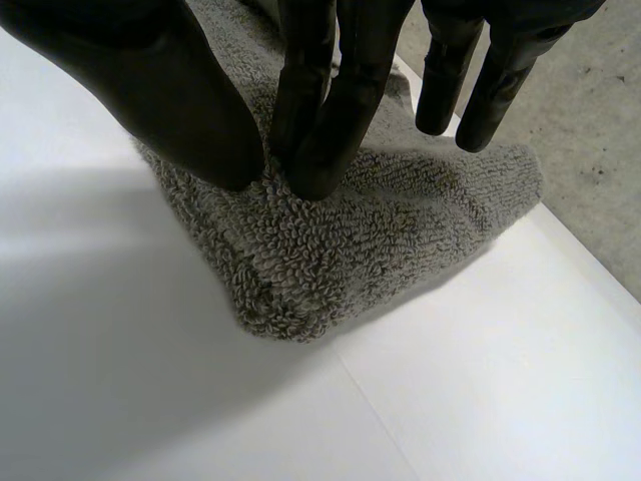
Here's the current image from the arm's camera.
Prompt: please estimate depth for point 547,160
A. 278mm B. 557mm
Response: B. 557mm

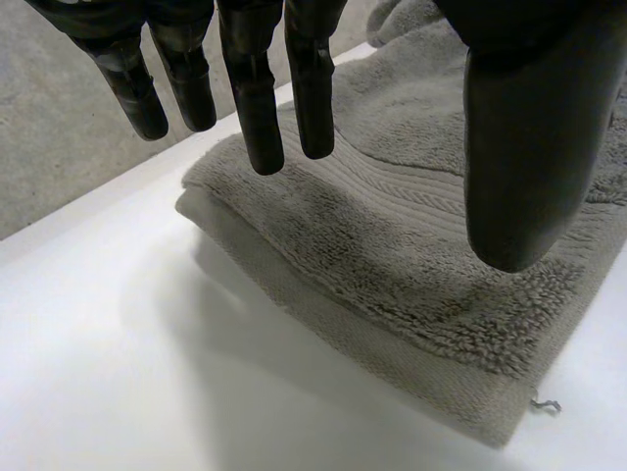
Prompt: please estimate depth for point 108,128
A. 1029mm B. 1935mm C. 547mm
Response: C. 547mm

